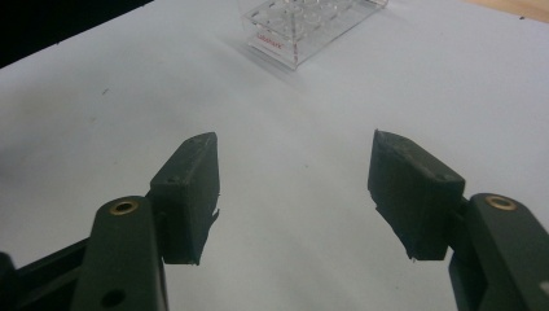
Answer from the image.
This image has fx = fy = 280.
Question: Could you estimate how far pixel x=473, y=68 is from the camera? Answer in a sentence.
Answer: In camera coordinates, pixel x=473, y=68 has a depth of 25.4 centimetres.

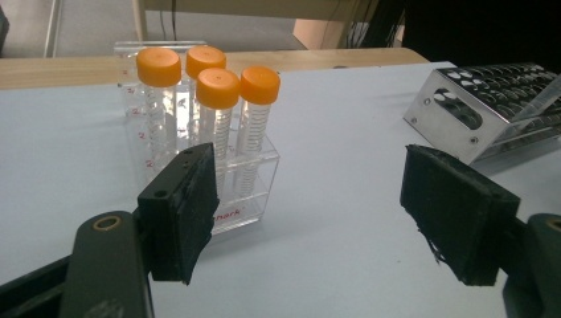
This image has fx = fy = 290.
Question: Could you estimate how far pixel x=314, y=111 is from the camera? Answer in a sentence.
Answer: In camera coordinates, pixel x=314, y=111 has a depth of 35.3 centimetres.

